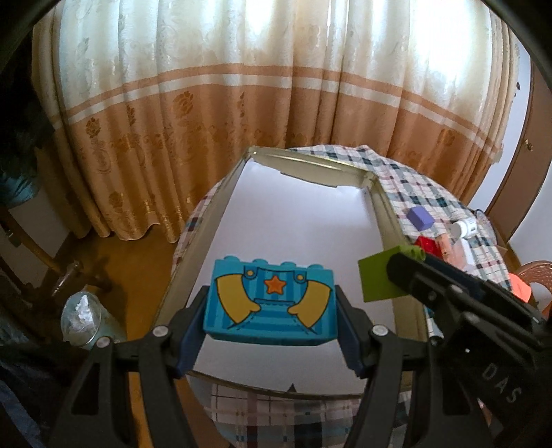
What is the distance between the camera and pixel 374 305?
179 mm

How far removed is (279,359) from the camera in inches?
5.58

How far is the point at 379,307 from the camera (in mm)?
178

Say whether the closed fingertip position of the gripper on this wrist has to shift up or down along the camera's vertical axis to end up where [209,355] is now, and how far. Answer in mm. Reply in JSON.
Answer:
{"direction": "down", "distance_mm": 58}

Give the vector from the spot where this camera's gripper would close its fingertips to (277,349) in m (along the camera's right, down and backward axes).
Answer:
(0.006, 0.053, -0.017)

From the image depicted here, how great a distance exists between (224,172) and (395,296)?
72.2 cm

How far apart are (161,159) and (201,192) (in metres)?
0.203

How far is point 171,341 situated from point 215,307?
0.026m

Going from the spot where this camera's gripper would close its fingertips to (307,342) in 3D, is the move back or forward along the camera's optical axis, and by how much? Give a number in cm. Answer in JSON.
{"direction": "back", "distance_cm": 3.9}

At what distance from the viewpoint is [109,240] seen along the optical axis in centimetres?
91.6

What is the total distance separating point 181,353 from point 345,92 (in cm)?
62.2

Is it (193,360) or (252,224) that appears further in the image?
(252,224)

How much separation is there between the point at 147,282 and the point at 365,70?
110.5 centimetres

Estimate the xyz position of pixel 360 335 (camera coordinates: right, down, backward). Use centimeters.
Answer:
(3.6, 4.0, -7.2)

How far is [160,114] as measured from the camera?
51.0 cm

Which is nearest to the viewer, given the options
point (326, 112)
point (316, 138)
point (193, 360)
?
point (193, 360)

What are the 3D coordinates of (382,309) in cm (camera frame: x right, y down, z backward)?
(11.0, 7.2, -17.6)

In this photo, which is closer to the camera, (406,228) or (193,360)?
(193,360)

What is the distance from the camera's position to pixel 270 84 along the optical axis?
1.552ft

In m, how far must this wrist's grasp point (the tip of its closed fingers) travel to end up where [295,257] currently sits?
0.087

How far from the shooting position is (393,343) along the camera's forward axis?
6.5 centimetres

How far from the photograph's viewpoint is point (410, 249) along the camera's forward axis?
0.109 meters

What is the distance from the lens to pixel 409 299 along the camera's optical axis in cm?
15.3

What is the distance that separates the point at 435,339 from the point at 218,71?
0.659 m

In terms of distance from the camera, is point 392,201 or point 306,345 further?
point 392,201

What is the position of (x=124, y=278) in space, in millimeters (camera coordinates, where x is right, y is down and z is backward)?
(-673, 197, -797)

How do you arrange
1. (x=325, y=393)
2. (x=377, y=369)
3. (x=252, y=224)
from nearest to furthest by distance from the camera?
(x=377, y=369), (x=325, y=393), (x=252, y=224)
